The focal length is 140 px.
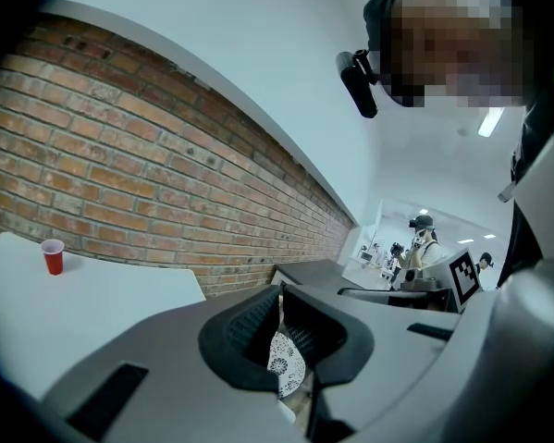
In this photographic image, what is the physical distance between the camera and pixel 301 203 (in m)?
1.02

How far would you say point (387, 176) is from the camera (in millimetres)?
2209

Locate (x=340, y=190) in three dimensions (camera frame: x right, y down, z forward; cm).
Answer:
(56.6, -27.0, 115.7)

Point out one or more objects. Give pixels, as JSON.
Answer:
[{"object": "red cup", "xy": [52, 256]}]

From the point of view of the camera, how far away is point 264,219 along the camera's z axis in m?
0.81

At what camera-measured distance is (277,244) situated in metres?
0.98

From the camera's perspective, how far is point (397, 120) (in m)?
1.50

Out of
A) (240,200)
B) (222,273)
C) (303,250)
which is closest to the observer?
(240,200)

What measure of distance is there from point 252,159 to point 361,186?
1632mm

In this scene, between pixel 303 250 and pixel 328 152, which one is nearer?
pixel 328 152

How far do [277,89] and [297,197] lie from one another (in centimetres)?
66.6

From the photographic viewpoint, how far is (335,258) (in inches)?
91.16

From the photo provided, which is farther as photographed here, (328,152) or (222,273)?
(328,152)

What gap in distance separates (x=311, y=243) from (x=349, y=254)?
1502 millimetres

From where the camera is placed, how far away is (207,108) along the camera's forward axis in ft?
1.34

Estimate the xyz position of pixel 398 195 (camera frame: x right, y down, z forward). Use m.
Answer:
(2.224, -0.462, 2.063)

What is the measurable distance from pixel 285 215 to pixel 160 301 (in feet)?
2.61

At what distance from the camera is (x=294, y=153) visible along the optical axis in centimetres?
70.8
